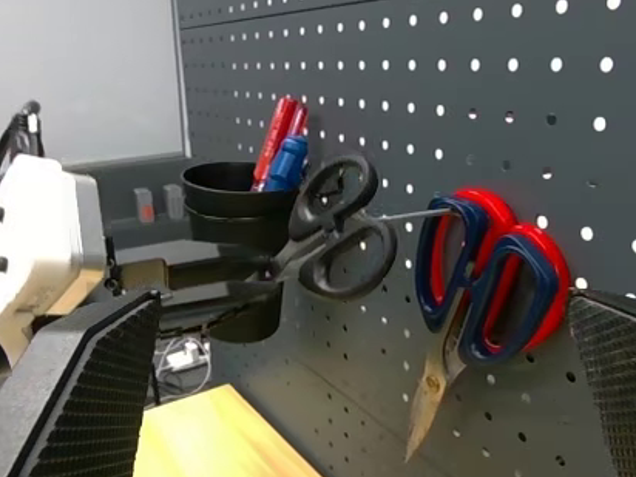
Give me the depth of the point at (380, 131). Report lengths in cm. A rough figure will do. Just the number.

37

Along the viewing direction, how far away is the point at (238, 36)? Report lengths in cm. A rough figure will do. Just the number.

52

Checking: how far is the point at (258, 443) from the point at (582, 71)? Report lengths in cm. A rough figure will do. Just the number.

47

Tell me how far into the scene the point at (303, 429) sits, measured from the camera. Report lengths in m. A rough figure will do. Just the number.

0.57

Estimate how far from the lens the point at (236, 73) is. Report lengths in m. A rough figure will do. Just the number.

0.54

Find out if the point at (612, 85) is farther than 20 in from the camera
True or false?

false

